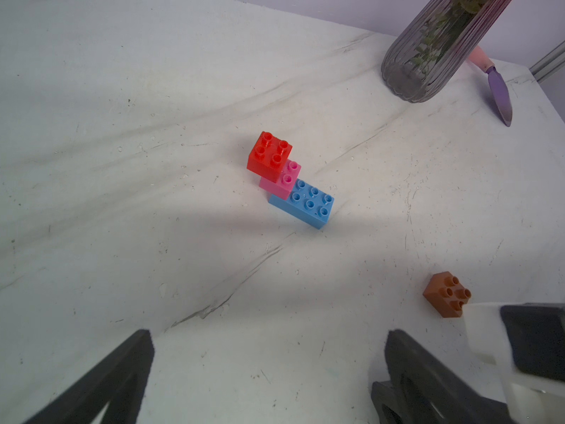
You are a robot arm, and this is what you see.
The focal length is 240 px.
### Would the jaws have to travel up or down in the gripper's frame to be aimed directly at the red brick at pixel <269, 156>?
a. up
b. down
a

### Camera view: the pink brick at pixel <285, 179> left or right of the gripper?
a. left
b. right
b

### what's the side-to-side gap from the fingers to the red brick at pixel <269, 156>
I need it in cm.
Left by 0.3 centimetres

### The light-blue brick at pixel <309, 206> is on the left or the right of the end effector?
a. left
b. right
b

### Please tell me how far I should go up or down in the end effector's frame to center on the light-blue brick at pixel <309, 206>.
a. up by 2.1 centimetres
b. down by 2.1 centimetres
b

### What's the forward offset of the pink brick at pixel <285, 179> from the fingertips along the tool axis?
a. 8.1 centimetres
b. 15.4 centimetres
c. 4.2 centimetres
b

